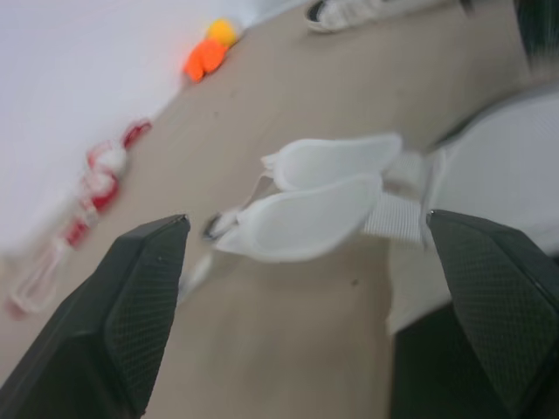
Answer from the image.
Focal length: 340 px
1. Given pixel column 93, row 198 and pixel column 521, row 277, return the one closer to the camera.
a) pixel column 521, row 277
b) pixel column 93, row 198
a
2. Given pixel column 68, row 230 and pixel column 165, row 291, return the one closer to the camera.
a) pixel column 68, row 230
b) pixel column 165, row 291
b
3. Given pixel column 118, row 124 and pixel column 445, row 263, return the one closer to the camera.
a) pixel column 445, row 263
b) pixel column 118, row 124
a
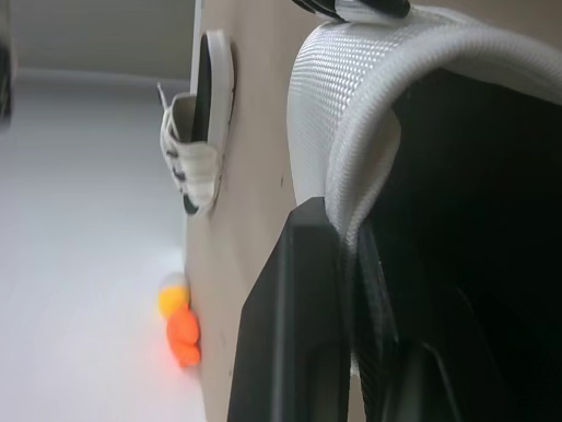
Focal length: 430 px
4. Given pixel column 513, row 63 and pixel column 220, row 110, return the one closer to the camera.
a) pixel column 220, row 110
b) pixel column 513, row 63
b
